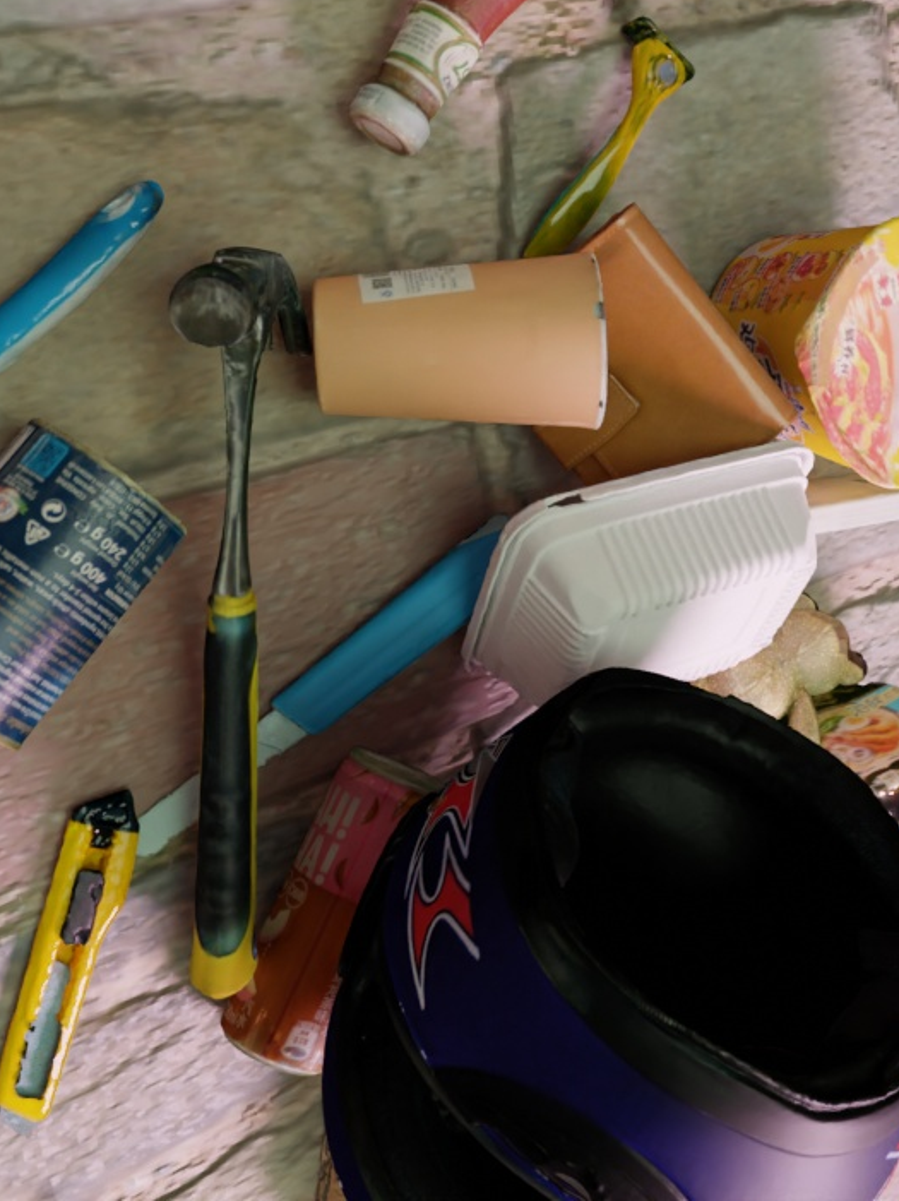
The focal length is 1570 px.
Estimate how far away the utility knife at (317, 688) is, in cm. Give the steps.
Opposite edges: (137, 854), (489, 561)
Real size parallel to the image plane ≈ 21.5 cm
Size in pixels = √((489 - 137)² + (854 - 561)²) = 458 px
Distance = focal length × real size / size in pixels = 1570 × 21.5 / 458 = 73.7 cm
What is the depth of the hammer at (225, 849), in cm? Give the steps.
Opposite edges: (239, 245), (239, 993)
Real size parallel to the image plane ≈ 31.5 cm
Size in pixels = 993 - 245 = 748 px
Distance = focal length × real size / size in pixels = 1570 × 31.5 / 748 = 66.1 cm
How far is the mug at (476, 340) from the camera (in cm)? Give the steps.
Opposite edges: (314, 364), (607, 339)
Real size parallel to the image plane ≈ 12.9 cm
Size in pixels = √((607 - 314)² + (364 - 339)²) = 294 px
Distance = focal length × real size / size in pixels = 1570 × 12.9 / 294 = 68.9 cm
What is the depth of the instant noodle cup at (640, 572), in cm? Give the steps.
Opposite edges: (466, 625), (816, 541)
Real size parallel to the image plane ≈ 17.6 cm
Size in pixels = √((816 - 466)² + (625 - 541)²) = 360 px
Distance = focal length × real size / size in pixels = 1570 × 17.6 / 360 = 76.8 cm
